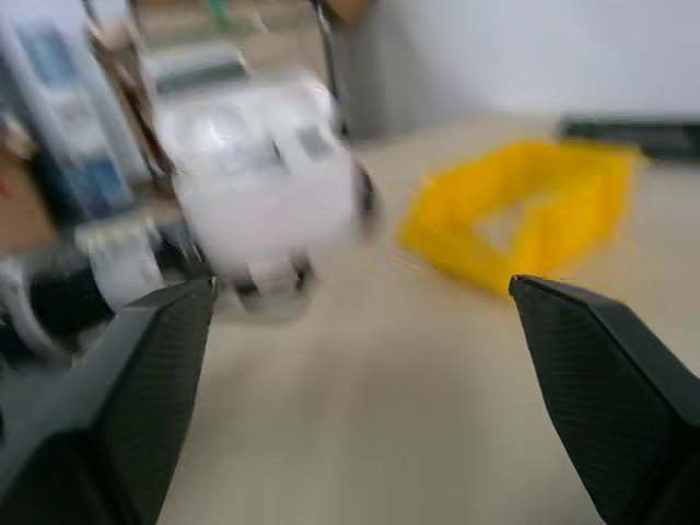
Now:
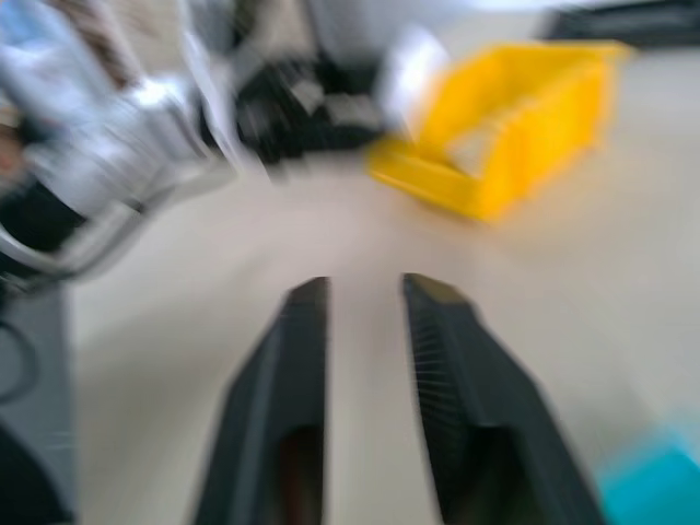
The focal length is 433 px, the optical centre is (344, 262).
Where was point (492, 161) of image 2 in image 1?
[525, 242]
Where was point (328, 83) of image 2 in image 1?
moved
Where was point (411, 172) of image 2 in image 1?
[441, 244]
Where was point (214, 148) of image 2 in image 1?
moved
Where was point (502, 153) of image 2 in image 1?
[534, 236]
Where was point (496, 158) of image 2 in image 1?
[528, 239]
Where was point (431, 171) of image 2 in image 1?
[462, 245]
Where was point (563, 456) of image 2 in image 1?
on the gripper
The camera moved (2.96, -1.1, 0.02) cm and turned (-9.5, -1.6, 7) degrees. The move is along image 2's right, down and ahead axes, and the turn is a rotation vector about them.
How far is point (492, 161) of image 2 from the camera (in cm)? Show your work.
Same point in image 1: (525, 242)
Lens distortion: small
Corrected for the turn = (525, 242) rotated by (9.5, 1.6, -7) degrees = (536, 144)
Parallax in x = 536 - 492 = 44 px
Pixels from centre = 536 - 344 = 192 px
Depth = (focal length · move right - pixels from centre · move ahead) / parallax = (433 · 2.96 - 192 · 0.02) / 44 = (1281.68 - 3.84) / 44 = 1277.84 / 44 = 29.0 cm
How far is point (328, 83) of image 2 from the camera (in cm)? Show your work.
Same point in image 1: it moved, so can't triangulate
Depth ≈ 25.2 cm
